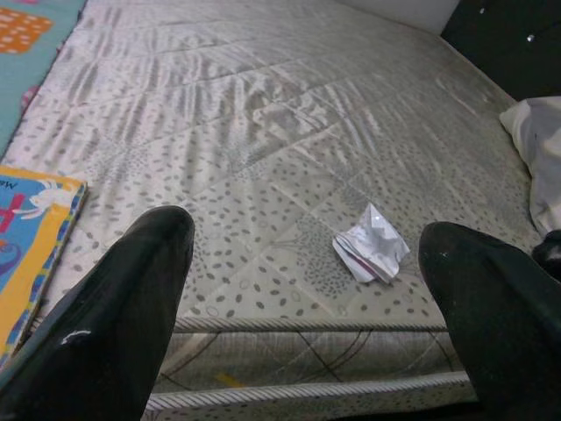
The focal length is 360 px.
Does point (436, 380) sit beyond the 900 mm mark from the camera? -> no
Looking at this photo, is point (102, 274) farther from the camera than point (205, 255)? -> no
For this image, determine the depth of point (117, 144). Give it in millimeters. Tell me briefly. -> Point (117, 144) is at a depth of 403 mm.
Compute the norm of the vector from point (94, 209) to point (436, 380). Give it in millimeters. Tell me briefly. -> The estimated distance from point (436, 380) to point (94, 209) is 388 mm.
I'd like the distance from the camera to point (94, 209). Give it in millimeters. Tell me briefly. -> From the lens, point (94, 209) is about 332 mm away.
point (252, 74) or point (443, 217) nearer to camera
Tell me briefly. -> From the camera's viewpoint, the closer of point (252, 74) and point (443, 217) is point (443, 217).
